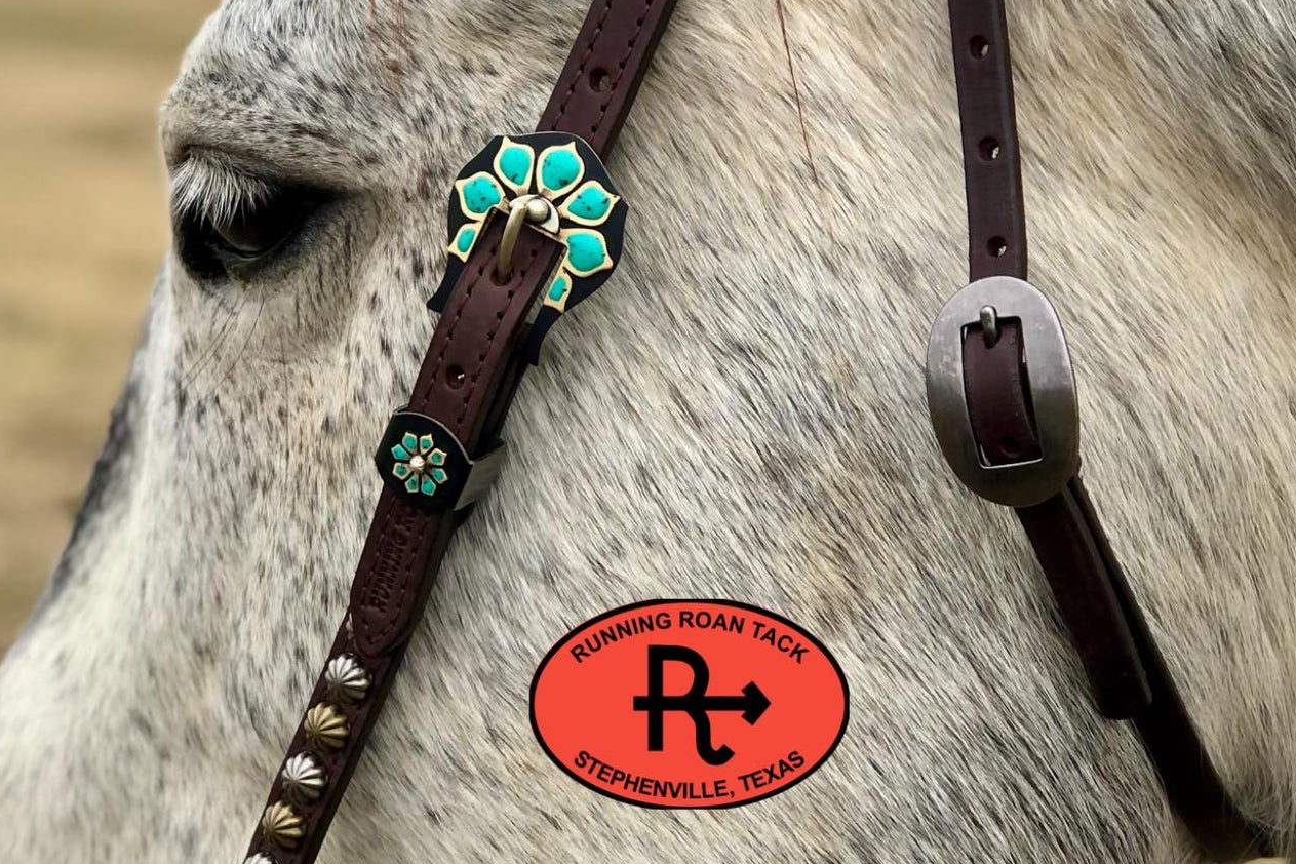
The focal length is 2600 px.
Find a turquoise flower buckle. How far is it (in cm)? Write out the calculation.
Pixel: (542, 204)
Edge pixels: (461, 175), (621, 252)
Apparent size = √((621 - 461)² + (252 - 175)²) = 178 px
True size ≈ 4.3 cm
Depth = focal length × true size / apparent size = 2600 × 4.3 / 178 = 62.8 cm
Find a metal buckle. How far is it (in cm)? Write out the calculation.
Pixel: (1037, 389)
Edge pixels: (990, 274), (1026, 505)
Apparent size = √((1026 - 990)² + (505 - 274)²) = 234 px
True size ≈ 5.4 cm
Depth = focal length × true size / apparent size = 2600 × 5.4 / 234 = 60.0 cm
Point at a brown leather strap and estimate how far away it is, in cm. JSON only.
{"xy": [591, 116], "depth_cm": 63.0}
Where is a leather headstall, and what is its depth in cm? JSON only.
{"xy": [573, 208], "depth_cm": 62.9}
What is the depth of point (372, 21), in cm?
65.2
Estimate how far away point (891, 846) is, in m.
0.64
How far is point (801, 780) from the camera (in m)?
0.64
